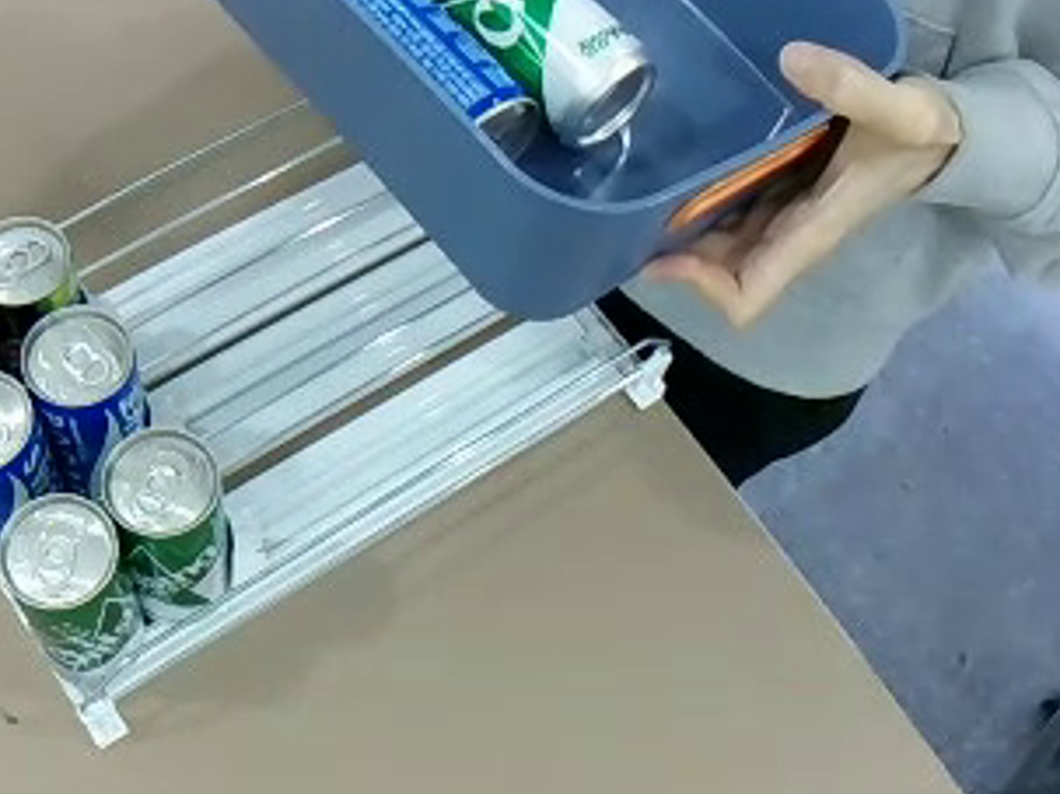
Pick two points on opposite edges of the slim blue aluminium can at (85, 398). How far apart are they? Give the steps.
Real size ≈ 4.7 cm
Opposite edges: (39, 415), (138, 380)
Apparent size = √((138 - 39)² + (415 - 380)²) = 105 px
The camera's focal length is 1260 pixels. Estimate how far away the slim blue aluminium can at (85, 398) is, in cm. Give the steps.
Depth = focal length · real size / apparent size = 1260 · 4.7 / 105 = 56.4 cm
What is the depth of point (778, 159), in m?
0.440
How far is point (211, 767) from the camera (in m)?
0.633
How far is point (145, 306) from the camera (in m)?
0.714
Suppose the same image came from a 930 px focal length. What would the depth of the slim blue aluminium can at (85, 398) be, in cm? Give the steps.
Depth = focal length · real size / apparent size = 930 · 4.7 / 105 = 41.6 cm
